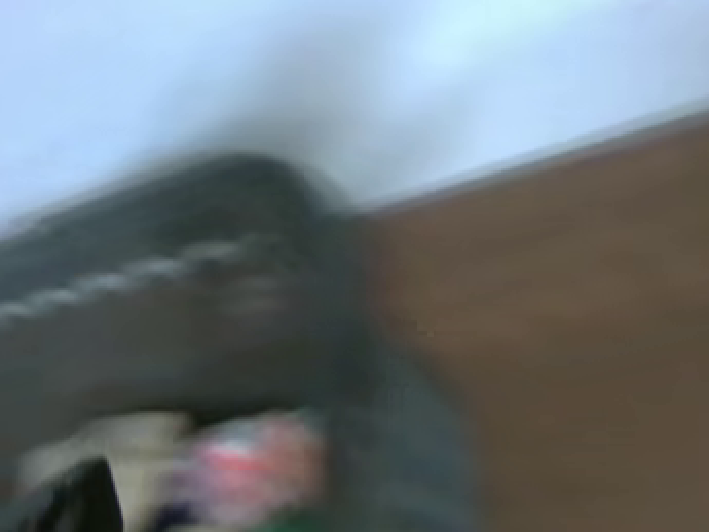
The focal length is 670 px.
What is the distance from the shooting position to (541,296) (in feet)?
1.65

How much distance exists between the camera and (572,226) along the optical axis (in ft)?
1.68

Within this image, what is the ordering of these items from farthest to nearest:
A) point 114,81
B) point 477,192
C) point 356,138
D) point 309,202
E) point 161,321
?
point 477,192, point 356,138, point 114,81, point 161,321, point 309,202

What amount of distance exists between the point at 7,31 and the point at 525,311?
393mm

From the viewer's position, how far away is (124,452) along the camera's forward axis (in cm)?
51.0

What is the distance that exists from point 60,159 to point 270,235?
0.29 m

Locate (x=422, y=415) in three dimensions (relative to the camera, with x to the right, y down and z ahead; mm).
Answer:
(52, 112, 498)

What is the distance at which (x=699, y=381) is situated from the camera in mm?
424

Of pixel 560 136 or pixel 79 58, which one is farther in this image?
pixel 560 136

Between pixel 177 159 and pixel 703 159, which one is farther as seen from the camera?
pixel 177 159

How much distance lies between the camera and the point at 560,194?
52.9cm

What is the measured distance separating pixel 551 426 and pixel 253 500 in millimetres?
210

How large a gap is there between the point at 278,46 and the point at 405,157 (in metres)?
0.15

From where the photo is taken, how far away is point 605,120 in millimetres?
499

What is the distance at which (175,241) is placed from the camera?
334mm

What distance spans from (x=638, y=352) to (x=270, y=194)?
0.962ft

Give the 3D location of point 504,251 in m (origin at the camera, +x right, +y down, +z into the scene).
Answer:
(0.123, -0.012, 0.532)

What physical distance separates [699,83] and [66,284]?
0.44m

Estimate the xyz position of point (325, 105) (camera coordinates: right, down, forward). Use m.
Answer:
(-0.019, -0.115, 0.482)

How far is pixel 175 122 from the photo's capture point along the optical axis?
0.50 meters

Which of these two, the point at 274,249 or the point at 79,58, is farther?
the point at 79,58

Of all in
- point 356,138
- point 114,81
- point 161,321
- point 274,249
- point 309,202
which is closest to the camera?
point 309,202

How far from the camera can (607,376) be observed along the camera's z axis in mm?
455
